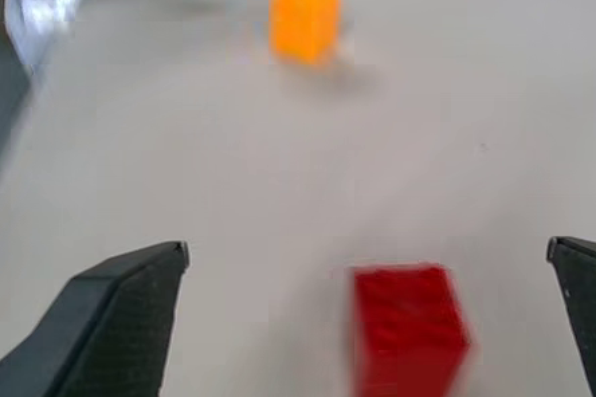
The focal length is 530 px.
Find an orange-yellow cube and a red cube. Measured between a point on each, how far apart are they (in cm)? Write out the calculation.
Orange-yellow cube: at (305, 3), depth ≈ 31.3 cm
Red cube: at (412, 342), depth ≈ 15.0 cm
Difference across the image ≈ 16.6 cm
Depth difference = 31.3 - 15.0 = 16.3 cm
Straight-line distance = √(difference across the image² + depth difference²) = √(16.6² + 16.3²) = 23.3 cm
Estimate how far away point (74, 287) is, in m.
0.073
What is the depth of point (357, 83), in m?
0.325
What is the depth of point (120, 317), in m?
0.072
